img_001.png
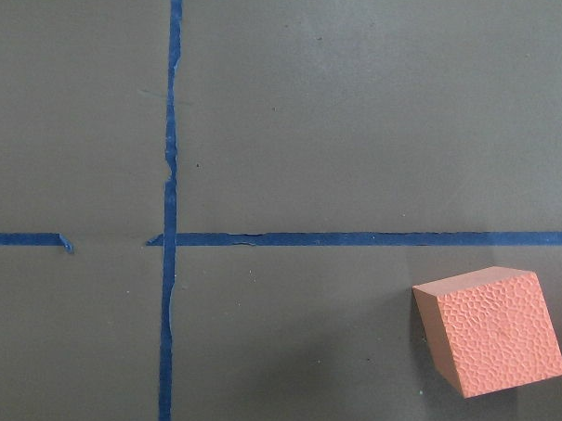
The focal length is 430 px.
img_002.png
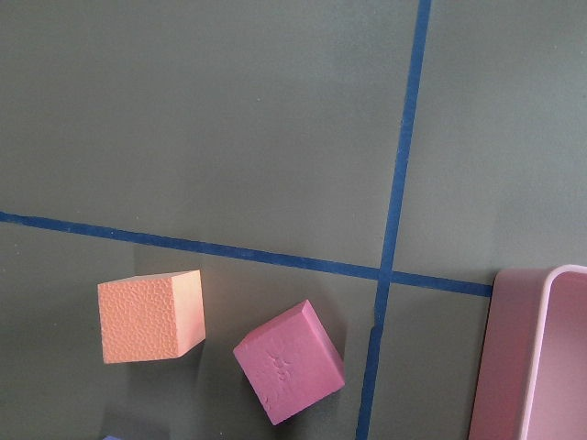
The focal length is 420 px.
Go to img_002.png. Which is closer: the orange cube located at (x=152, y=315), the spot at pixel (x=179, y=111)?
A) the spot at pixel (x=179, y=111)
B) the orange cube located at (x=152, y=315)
B) the orange cube located at (x=152, y=315)
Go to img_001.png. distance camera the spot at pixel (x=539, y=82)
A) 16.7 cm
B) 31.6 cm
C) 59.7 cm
B) 31.6 cm
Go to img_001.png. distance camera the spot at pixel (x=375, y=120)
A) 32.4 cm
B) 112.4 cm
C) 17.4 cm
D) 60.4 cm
A) 32.4 cm
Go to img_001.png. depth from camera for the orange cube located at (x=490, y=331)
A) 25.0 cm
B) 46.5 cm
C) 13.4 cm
A) 25.0 cm
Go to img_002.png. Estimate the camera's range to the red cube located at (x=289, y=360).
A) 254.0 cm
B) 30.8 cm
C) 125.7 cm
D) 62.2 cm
B) 30.8 cm
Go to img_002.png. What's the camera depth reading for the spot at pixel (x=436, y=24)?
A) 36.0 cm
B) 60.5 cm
A) 36.0 cm
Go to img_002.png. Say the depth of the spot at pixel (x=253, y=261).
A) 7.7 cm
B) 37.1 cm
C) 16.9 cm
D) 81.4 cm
B) 37.1 cm
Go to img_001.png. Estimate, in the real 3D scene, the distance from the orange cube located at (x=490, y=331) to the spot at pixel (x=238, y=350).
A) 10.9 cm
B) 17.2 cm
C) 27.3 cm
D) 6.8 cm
B) 17.2 cm
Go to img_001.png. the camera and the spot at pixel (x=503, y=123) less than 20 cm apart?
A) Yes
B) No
B) No
